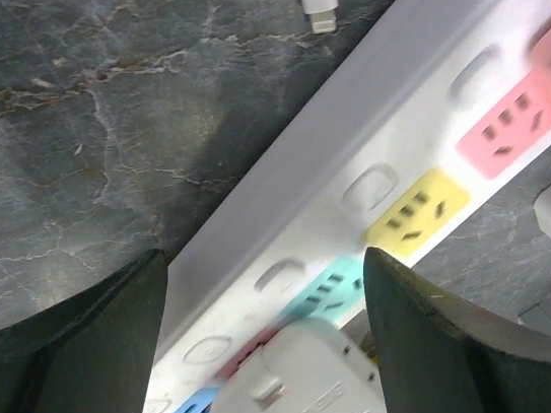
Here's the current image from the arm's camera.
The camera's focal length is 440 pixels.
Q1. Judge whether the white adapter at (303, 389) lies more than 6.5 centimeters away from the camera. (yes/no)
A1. yes

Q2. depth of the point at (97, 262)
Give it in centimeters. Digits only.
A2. 15.6

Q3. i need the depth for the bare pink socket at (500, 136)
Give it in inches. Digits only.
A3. 5.5

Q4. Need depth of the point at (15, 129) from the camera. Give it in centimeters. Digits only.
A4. 11.4

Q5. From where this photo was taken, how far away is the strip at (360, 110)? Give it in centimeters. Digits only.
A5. 12.1

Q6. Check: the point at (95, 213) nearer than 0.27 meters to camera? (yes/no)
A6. yes

